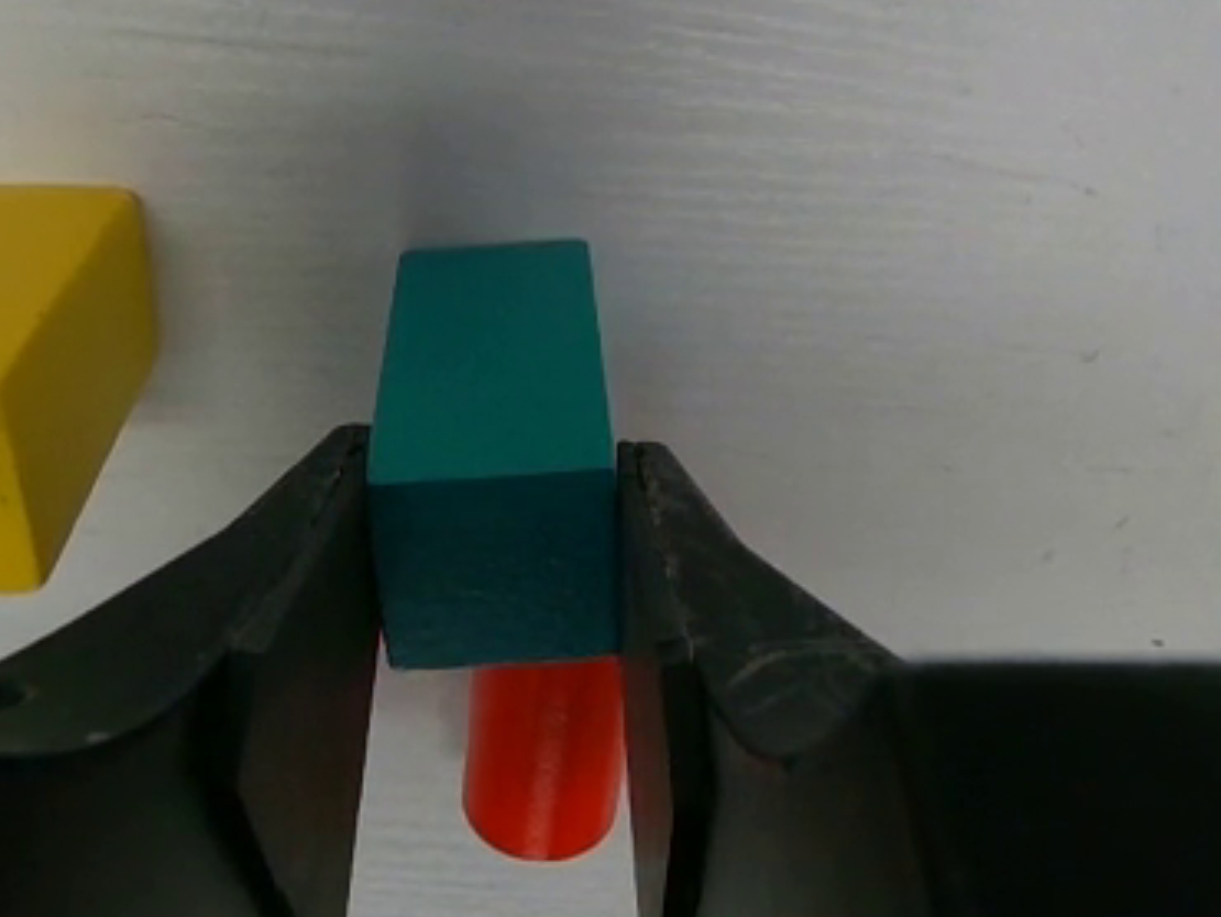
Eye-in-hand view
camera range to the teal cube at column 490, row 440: 13.4 cm
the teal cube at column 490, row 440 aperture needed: 2.5 cm
